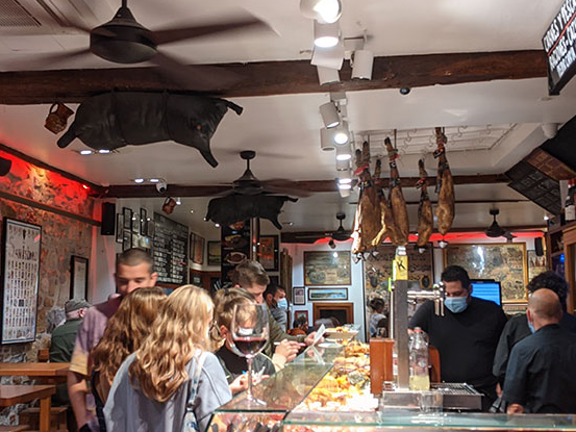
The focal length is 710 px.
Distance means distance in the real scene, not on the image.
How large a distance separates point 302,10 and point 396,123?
4.02 meters

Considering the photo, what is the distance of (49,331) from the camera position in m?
9.02

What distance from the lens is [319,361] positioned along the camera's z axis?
426 cm

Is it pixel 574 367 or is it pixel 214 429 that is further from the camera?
pixel 574 367

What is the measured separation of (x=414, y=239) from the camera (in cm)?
1517

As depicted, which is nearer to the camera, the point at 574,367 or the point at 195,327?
the point at 195,327

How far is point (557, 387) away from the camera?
4.16 m

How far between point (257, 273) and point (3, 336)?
12.2ft

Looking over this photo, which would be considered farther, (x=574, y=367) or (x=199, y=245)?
(x=199, y=245)

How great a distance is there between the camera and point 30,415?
736cm

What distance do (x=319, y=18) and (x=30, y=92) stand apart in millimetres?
2894

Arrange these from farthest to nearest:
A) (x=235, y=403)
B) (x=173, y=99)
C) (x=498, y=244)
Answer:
(x=498, y=244) > (x=173, y=99) > (x=235, y=403)

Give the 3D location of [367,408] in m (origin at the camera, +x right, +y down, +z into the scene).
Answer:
(0.33, 0.81, 3.02)

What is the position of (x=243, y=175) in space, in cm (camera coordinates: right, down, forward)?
(-59, -54, 939)

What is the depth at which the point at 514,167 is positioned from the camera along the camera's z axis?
947 centimetres

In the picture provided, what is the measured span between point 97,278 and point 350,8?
752cm

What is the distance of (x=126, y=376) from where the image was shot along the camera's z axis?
2.85 metres

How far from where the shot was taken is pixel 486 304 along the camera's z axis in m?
5.71

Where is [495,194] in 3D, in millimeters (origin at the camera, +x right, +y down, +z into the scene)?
(3501, -372, 12160)

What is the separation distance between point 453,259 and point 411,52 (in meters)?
10.3

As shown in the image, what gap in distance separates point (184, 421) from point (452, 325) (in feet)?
10.8

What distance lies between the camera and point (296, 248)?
16.0 metres

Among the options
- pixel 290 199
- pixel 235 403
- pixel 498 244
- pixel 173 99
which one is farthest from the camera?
pixel 498 244
